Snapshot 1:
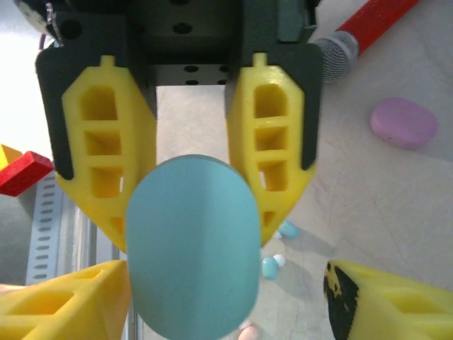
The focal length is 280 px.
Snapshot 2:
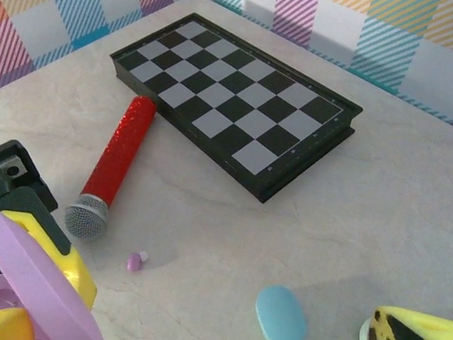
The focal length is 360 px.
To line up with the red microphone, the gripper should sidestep left.
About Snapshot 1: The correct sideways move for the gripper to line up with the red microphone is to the right.
